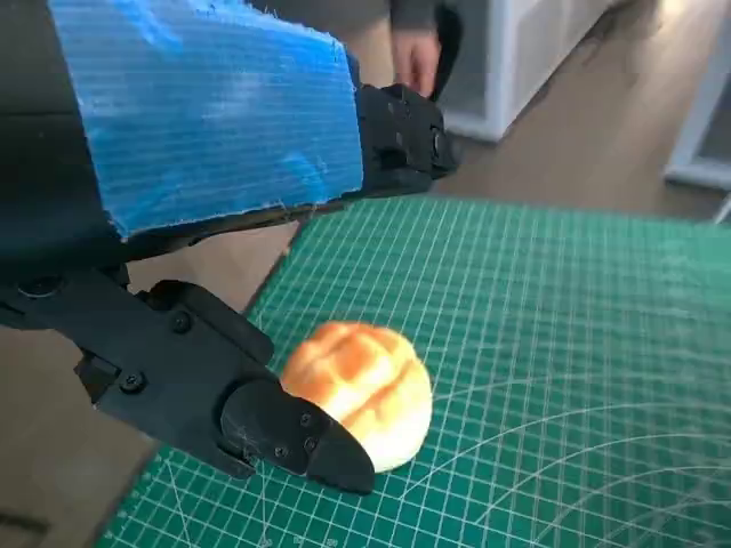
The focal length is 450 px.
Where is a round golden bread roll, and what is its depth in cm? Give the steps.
Pixel: (359, 371)
Opposite edges: (313, 335), (425, 435)
Span in pixels = sqrt((425 - 313)**2 + (435 - 335)**2) = 150 px
True span ~ 7.3 cm
Depth = focal length * true span / span in pixels = 450 * 7.3 / 150 = 21.9 cm
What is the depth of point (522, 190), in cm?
150.4
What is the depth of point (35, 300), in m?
0.067
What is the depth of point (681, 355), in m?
0.239
